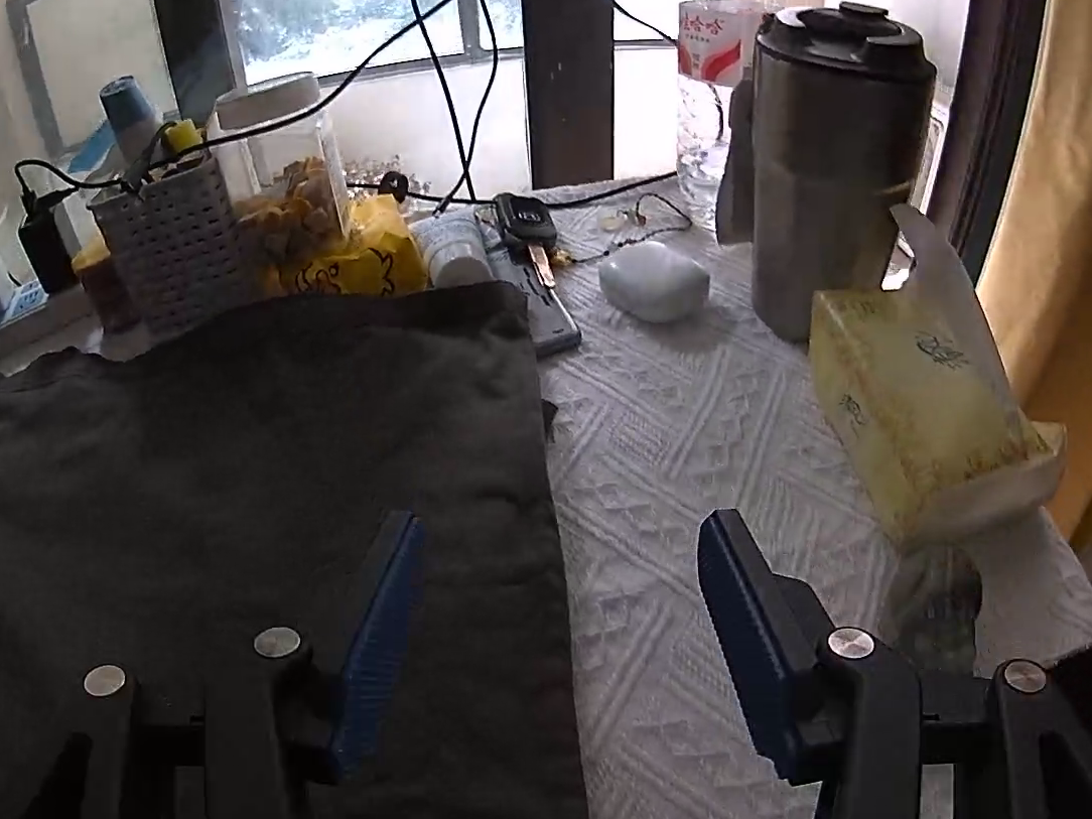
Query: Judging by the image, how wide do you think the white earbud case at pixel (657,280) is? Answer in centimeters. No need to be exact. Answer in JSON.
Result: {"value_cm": 6}
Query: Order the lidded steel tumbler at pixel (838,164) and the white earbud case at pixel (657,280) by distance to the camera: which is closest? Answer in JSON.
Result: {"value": "lidded steel tumbler"}
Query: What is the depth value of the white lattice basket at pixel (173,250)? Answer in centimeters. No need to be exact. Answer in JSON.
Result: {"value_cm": 33}
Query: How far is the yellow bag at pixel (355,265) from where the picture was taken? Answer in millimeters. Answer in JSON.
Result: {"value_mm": 346}
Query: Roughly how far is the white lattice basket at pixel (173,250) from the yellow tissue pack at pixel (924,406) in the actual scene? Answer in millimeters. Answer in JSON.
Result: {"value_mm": 410}
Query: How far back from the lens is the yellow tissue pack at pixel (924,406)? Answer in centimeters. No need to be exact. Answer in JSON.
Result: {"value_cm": 21}
